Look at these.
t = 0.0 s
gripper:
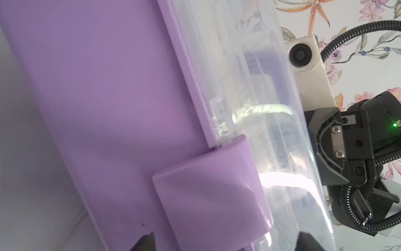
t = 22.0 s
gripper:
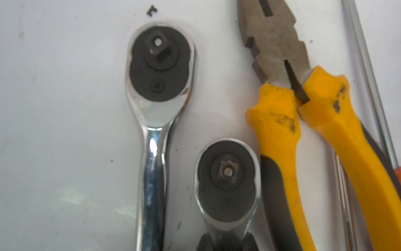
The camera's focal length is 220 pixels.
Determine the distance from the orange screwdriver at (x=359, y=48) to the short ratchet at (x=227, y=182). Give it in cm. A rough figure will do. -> 10
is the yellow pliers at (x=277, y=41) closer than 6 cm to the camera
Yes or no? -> No
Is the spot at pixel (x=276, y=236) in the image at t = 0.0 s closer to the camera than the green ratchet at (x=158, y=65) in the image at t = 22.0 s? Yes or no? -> No
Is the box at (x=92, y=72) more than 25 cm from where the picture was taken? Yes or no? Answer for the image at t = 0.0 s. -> No
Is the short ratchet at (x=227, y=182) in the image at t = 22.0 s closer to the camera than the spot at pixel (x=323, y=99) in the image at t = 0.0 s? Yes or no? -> Yes
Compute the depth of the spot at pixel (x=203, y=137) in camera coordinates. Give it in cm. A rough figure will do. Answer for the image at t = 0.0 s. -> 11
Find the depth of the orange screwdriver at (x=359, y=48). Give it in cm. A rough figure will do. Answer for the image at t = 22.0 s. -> 11
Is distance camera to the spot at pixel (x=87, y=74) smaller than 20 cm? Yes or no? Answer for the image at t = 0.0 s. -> Yes
